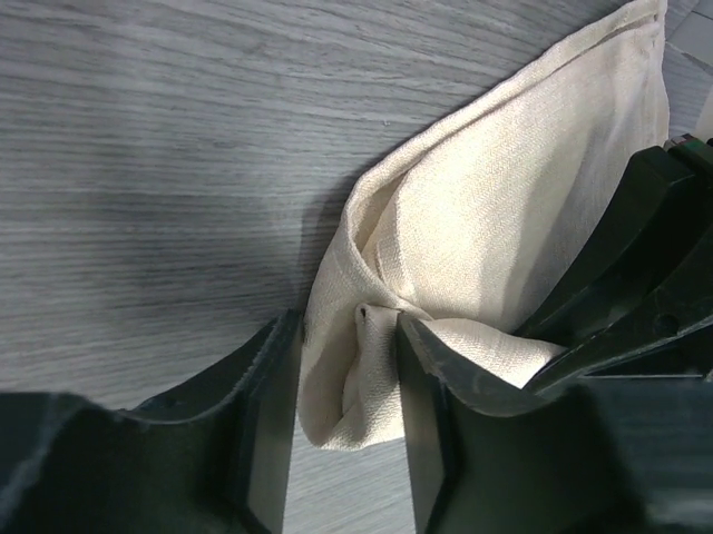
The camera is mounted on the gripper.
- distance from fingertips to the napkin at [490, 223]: 80 mm.
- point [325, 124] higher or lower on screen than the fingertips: Higher.
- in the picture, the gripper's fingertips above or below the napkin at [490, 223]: Below.
